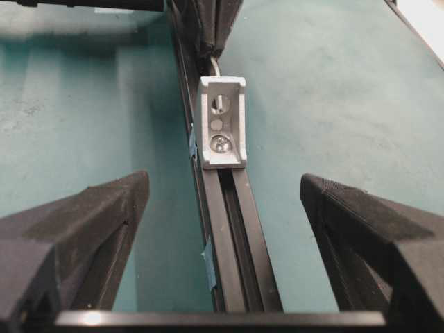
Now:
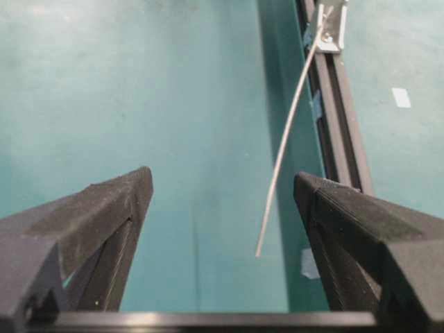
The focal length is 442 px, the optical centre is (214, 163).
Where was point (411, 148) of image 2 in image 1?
hidden
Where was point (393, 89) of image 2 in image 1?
hidden
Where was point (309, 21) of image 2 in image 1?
[192, 121]
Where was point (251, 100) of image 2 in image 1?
hidden
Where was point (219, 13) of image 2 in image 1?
[72, 115]
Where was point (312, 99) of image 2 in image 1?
[205, 248]
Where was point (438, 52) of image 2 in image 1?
[386, 147]
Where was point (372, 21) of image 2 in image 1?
[293, 111]
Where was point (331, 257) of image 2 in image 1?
on the gripper
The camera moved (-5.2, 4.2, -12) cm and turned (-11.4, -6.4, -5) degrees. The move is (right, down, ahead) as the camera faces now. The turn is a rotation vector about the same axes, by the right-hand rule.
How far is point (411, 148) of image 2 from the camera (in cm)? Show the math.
Match in image 1: hidden, so can't triangulate
Depth by eye ≈ 31.4 cm
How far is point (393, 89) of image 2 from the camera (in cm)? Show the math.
Match in image 1: hidden, so can't triangulate
Depth by eye ≈ 34.1 cm
